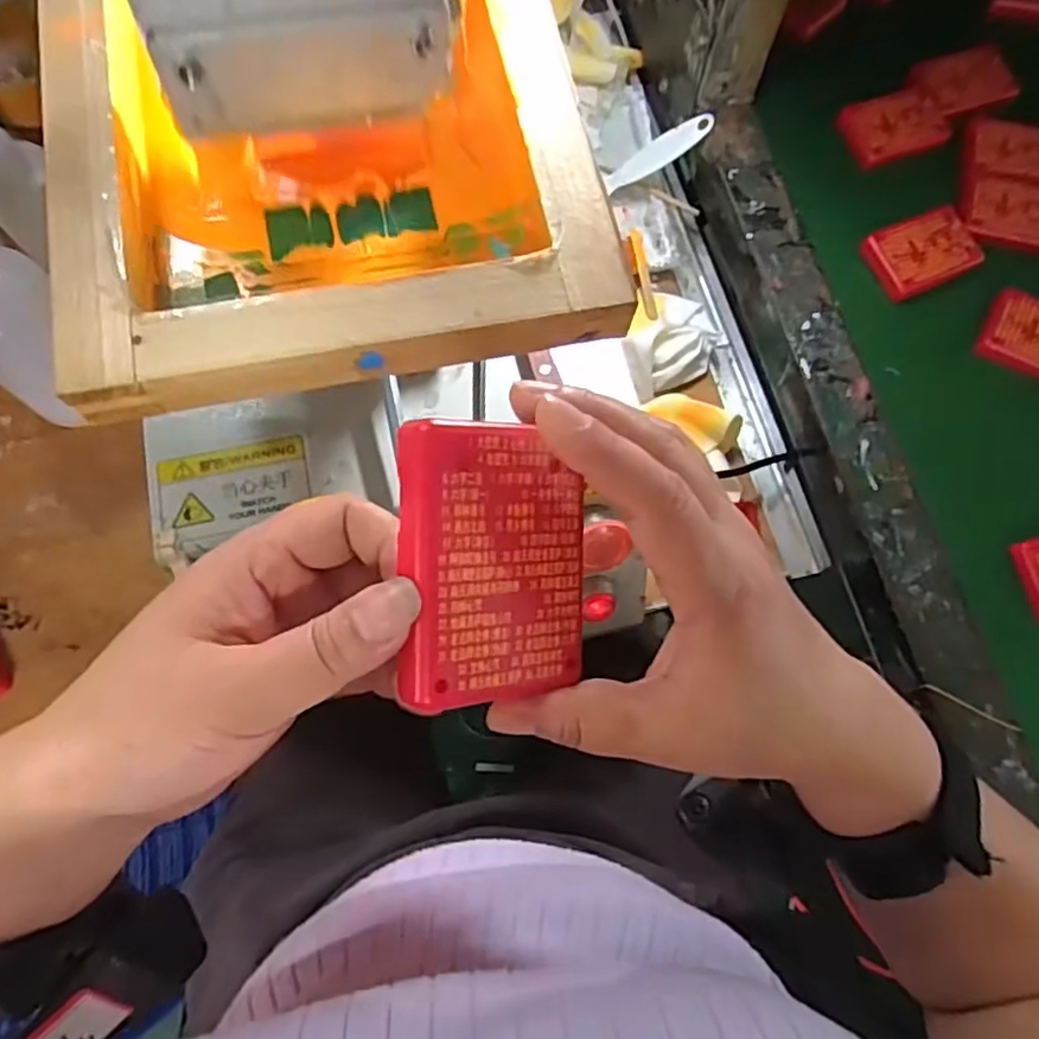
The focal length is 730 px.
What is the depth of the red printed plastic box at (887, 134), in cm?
59.2
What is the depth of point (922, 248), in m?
0.554
